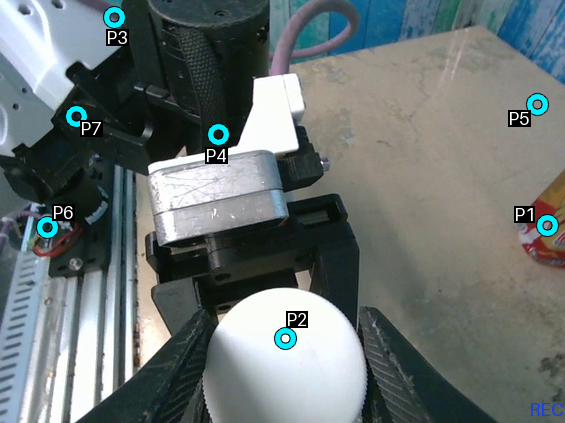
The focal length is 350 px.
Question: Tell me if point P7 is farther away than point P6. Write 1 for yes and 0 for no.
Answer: 0

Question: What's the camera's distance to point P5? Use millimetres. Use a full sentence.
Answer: Measured from the camera, point P5 is 545 millimetres away.

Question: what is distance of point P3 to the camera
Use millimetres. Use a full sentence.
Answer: The distance from the camera to point P3 is 216 millimetres.

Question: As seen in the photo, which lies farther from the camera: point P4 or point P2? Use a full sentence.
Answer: Comparing point P4 with point P2, the object at greater depth is point P4.

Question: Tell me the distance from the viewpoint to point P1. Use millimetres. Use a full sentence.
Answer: The distance between the lens and point P1 is 351 millimetres.

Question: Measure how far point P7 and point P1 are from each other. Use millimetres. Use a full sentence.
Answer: Between point P7 and point P1, the distance is 432 millimetres.

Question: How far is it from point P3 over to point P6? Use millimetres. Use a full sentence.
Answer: Point P3 and point P6 sit about 344 millimetres from each other.

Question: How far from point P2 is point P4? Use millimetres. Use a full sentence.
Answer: The actual distance between point P4 and point P2 is close to 120 millimetres.

